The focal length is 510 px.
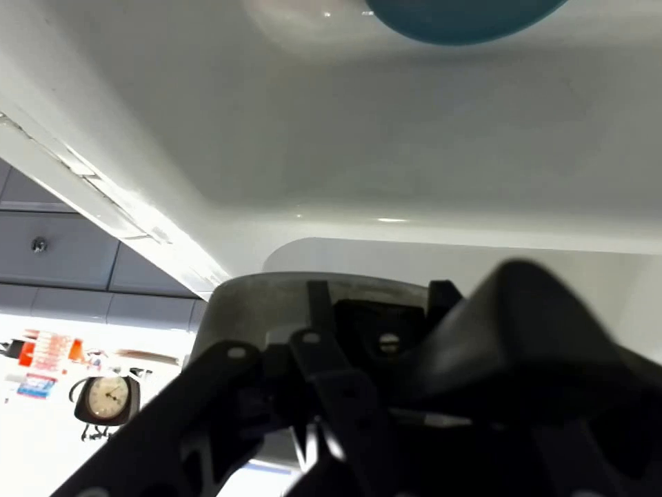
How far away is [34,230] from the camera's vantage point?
929 millimetres

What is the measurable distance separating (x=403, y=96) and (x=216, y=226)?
7.13 inches

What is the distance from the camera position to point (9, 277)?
904 millimetres

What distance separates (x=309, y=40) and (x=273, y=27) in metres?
0.04

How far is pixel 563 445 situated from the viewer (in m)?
0.08

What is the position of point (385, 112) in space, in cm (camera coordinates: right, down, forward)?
(4.3, -10.8, 40.7)

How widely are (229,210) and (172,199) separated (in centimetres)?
5.2

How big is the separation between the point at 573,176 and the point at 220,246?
0.27 m

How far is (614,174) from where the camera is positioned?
1.207 ft

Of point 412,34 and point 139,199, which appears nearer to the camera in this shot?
point 139,199

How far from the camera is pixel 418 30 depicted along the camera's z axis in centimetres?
37.5

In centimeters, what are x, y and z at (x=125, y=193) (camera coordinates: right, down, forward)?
(-13.2, -3.5, 31.5)

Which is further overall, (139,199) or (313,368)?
(139,199)

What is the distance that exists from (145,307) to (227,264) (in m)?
0.46

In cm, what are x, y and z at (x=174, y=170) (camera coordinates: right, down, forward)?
(-10.0, -4.9, 31.5)

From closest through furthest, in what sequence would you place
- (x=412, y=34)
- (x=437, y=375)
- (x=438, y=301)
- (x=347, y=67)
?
(x=437, y=375)
(x=438, y=301)
(x=412, y=34)
(x=347, y=67)

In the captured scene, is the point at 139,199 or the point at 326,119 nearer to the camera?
the point at 139,199

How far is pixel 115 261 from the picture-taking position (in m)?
0.88

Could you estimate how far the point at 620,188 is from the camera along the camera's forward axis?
0.36m

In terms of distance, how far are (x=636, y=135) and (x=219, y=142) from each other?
29.4 centimetres

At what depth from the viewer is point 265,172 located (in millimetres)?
392

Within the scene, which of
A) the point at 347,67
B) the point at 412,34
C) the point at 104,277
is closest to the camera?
the point at 412,34

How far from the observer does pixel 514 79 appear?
1.320 ft
